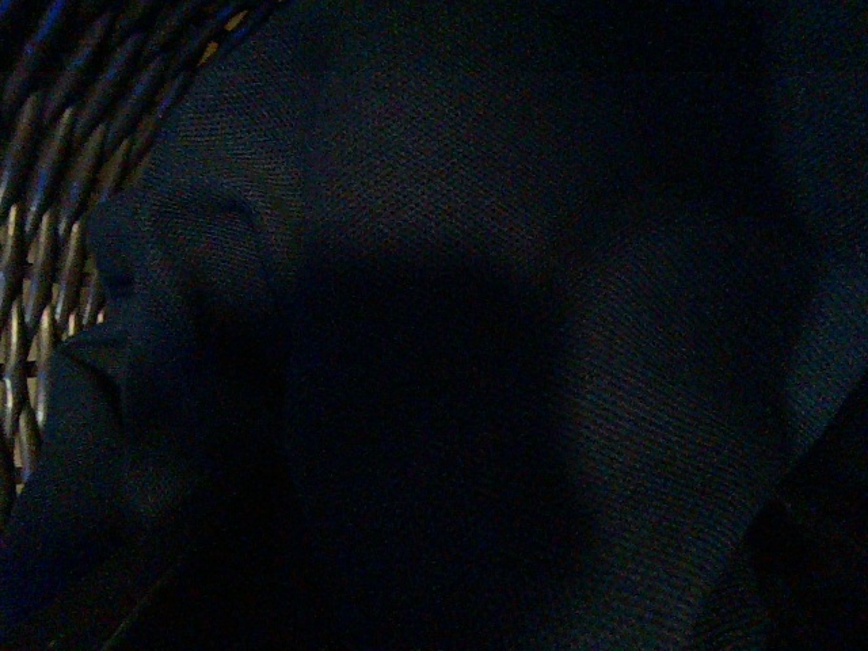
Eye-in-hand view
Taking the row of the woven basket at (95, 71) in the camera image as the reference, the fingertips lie below it.
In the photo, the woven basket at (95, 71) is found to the left of the gripper.
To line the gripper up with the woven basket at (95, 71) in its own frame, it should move 0.098 meters to the left and 0.059 meters up.
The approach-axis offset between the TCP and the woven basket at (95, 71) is 0.082 meters.
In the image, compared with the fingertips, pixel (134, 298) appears higher.
